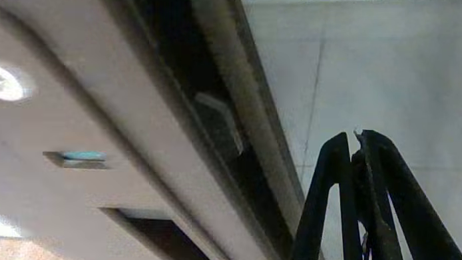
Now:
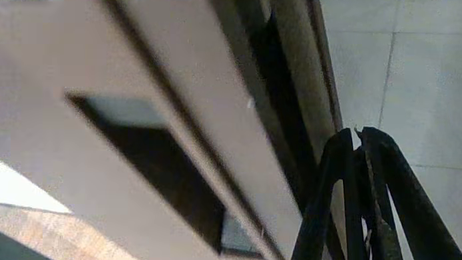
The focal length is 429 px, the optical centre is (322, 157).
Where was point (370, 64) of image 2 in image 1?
[299, 72]
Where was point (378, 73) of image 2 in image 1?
[307, 80]
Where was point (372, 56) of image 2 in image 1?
[301, 64]
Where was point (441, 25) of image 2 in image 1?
[366, 31]
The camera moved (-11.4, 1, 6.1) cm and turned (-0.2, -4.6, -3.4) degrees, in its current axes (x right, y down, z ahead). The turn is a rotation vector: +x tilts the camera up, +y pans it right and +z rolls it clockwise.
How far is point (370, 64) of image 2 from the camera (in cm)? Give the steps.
Match in image 1: (299, 72)
Lens distortion: small
With the camera's turn undone = (299, 72) rotated by (0.2, 4.6, 3.4) degrees = (339, 70)
Parallax in x = 339 - 370 = -31 px
Pixels from centre = 339 - 322 = 17 px
Depth = (focal length · move right - pixels from centre · move ahead) / parallax = (429 · (-11.4) - 17 · 6.1) / (-31) = (-4890.6 - 103.7) / (-31) = -4994.3 / (-31) = 161.1 cm
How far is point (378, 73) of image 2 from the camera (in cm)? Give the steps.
Match in image 1: (307, 80)
Lens distortion: small
With the camera's turn undone = (307, 80) rotated by (0.2, 4.6, 3.4) degrees = (346, 79)
Parallax in x = 346 - 378 = -32 px
Pixels from centre = 346 - 322 = 24 px
Depth = (focal length · move right - pixels from centre · move ahead) / parallax = (429 · (-11.4) - 24 · 6.1) / (-32) = (-4890.6 - 146.4) / (-32) = -5037 / (-32) = 157.4 cm
